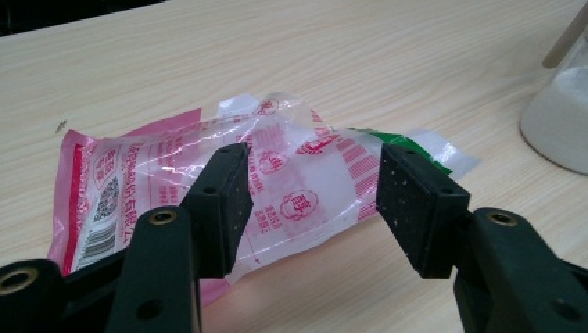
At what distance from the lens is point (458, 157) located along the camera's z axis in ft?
0.46

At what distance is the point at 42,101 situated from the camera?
27.9cm

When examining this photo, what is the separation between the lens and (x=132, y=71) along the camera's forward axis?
0.31 m

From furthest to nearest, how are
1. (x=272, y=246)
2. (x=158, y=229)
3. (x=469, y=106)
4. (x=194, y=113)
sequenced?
(x=469, y=106)
(x=194, y=113)
(x=272, y=246)
(x=158, y=229)

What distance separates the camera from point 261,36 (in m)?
0.35

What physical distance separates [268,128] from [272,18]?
0.25 metres

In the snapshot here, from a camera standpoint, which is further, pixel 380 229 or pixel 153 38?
pixel 153 38

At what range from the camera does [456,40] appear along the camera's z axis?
336 mm

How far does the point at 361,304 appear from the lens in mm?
162

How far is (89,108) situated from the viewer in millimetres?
272

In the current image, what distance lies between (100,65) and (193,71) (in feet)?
0.34

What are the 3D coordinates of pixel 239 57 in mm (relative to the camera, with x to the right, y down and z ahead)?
(-59, -117, 321)

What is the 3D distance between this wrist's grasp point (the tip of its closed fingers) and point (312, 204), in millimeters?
39

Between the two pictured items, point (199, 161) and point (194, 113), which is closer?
point (199, 161)

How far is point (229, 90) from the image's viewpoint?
28.4cm

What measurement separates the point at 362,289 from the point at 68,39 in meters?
0.42

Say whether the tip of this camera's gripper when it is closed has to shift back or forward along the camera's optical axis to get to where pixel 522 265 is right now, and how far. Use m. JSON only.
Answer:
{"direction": "back", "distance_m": 0.057}

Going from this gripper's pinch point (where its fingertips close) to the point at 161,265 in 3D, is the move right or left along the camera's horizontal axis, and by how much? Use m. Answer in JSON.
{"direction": "left", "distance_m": 0.035}

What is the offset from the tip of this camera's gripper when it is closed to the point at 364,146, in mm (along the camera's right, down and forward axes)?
(29, -19, 53)

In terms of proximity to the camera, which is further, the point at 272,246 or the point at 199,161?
the point at 199,161

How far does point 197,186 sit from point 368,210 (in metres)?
0.09

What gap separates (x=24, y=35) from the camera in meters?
0.36

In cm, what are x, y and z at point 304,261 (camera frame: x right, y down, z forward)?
(0.6, 5.6, 17.8)

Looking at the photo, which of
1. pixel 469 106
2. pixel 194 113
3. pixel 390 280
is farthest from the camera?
pixel 469 106

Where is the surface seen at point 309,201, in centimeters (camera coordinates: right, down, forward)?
(0.8, 1.8, 15.2)

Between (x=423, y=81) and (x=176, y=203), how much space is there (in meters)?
0.25

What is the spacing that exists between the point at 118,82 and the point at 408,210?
310 mm
